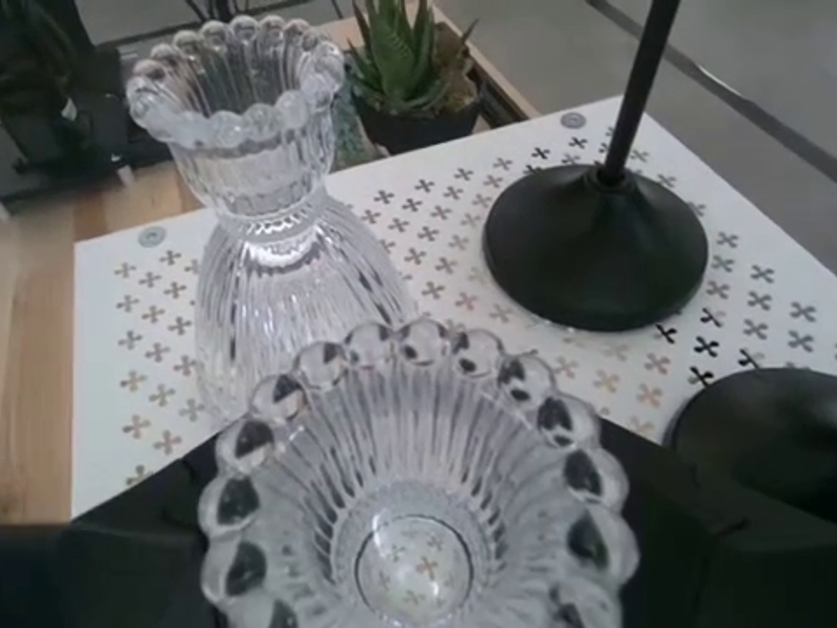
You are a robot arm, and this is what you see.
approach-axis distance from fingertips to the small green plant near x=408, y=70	32cm
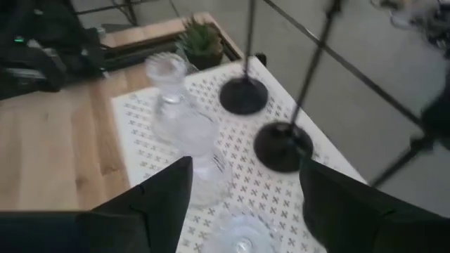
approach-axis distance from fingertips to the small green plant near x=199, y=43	44cm
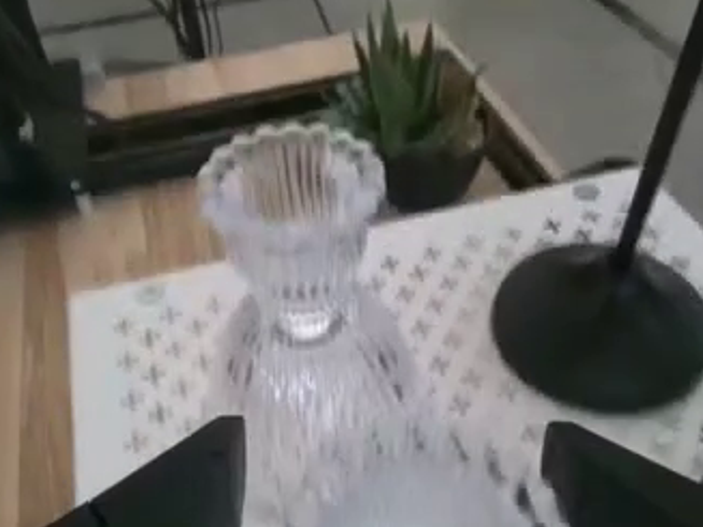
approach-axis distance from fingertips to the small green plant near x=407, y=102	36cm
